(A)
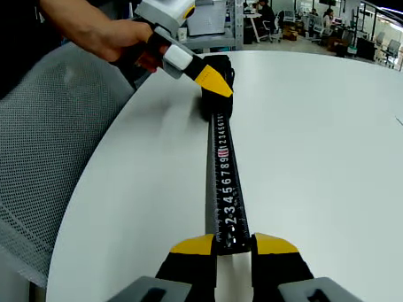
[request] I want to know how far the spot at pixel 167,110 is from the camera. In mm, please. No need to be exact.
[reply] 326
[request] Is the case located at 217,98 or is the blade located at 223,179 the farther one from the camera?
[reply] case
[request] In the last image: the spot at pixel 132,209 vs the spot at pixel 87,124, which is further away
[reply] spot at pixel 87,124
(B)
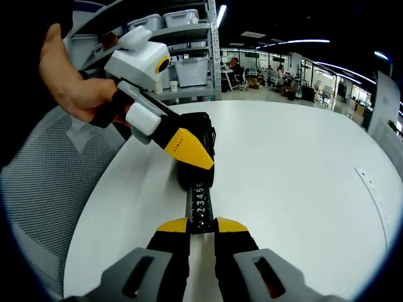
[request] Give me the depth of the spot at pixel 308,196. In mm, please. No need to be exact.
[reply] 144
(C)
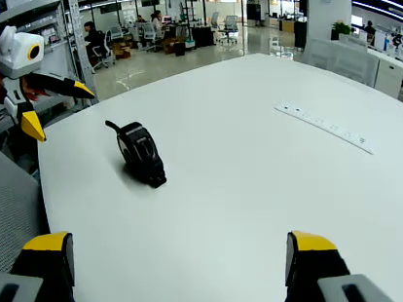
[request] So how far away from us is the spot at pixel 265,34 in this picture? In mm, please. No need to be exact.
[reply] 5039
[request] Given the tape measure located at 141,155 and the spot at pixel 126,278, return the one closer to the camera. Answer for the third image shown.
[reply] spot at pixel 126,278
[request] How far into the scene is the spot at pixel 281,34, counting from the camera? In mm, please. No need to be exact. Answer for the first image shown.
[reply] 3821
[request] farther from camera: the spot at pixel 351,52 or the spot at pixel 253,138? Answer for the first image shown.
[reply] spot at pixel 351,52
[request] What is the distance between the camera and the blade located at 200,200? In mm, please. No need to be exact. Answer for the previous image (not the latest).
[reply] 134
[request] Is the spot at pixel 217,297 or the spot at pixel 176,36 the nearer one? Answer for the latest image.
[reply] spot at pixel 217,297
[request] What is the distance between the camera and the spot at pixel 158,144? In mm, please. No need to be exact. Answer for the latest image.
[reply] 421
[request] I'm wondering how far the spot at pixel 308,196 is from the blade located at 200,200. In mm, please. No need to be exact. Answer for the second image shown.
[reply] 158
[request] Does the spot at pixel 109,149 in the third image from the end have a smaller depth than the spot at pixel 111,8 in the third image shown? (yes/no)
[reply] yes
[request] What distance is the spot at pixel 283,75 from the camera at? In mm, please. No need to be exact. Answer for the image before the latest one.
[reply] 3535
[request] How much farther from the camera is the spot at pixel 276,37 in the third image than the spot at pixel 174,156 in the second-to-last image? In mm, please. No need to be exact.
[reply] 4779
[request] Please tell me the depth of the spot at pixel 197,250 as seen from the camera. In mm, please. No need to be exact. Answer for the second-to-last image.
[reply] 114
